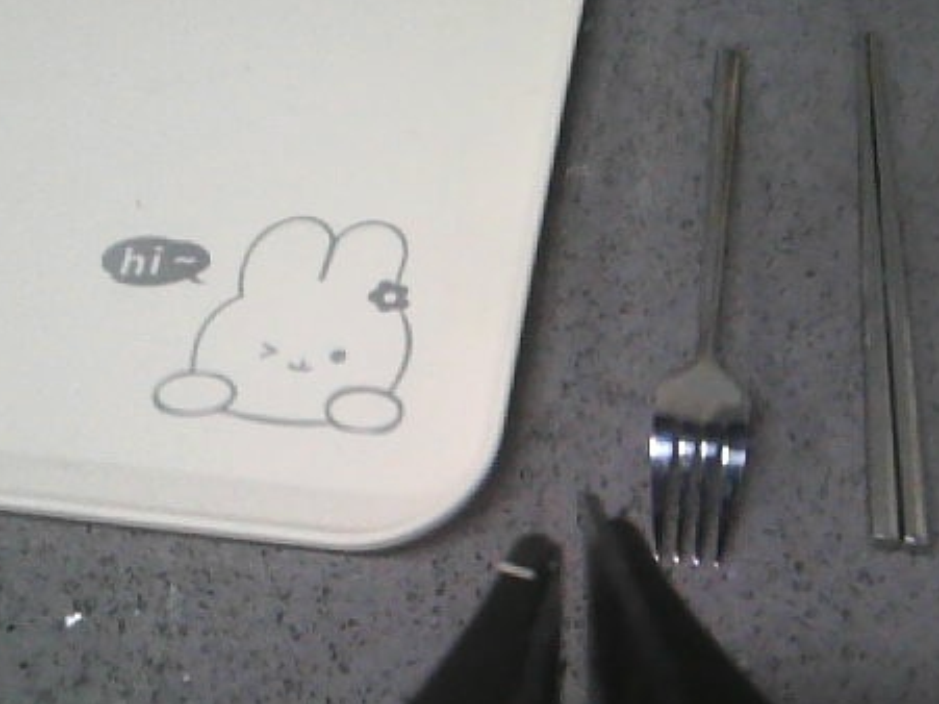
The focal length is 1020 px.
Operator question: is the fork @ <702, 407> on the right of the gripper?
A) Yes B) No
A)
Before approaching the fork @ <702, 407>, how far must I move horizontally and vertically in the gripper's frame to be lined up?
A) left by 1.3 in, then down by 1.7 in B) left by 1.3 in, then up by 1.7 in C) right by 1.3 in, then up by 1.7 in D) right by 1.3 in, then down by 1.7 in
D)
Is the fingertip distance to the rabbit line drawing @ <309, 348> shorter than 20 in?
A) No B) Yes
B)
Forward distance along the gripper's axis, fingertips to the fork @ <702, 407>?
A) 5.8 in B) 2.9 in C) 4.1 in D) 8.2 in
A)
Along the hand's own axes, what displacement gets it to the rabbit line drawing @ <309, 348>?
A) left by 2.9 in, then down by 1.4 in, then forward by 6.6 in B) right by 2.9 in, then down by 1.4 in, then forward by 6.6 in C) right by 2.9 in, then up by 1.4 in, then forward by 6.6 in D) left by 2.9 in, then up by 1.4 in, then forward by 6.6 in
A)
